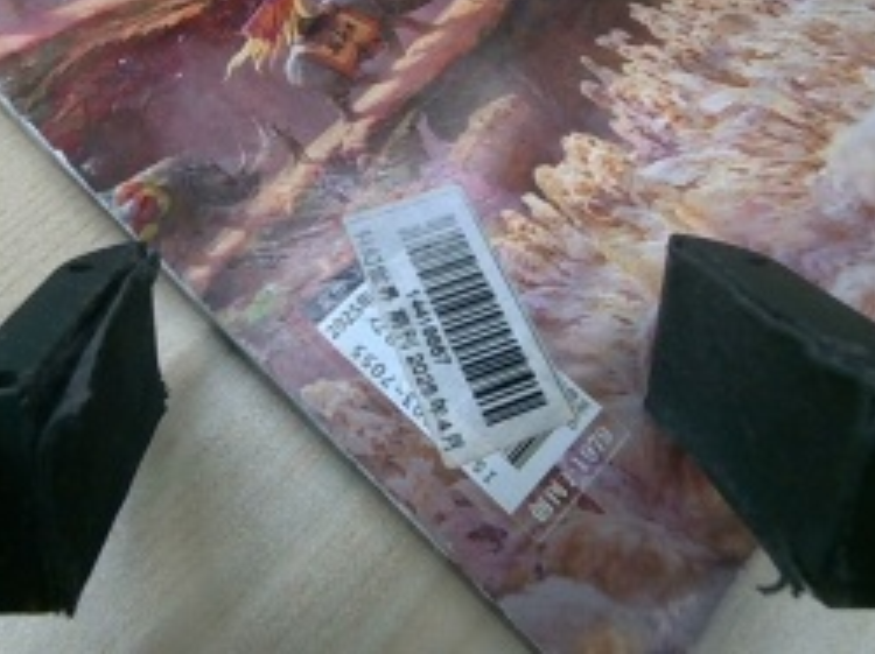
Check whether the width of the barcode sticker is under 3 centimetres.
yes
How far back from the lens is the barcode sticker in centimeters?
10.7 centimetres
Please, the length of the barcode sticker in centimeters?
3.8 centimetres
